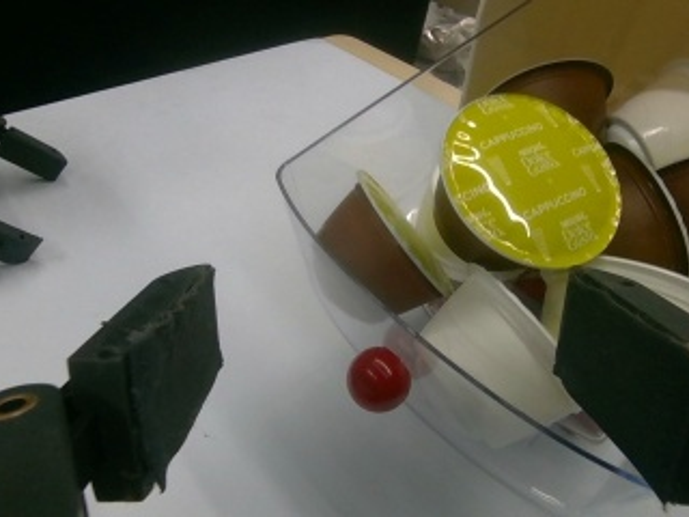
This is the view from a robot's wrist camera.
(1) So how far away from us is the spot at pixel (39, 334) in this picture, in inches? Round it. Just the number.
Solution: 10
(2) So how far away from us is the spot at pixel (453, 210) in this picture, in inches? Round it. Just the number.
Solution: 4
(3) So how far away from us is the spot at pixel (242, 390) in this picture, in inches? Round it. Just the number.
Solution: 9
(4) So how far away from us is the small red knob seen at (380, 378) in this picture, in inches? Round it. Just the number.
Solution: 5
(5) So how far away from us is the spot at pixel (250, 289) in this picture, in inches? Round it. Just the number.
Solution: 11
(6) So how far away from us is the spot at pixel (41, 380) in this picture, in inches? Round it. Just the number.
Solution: 9
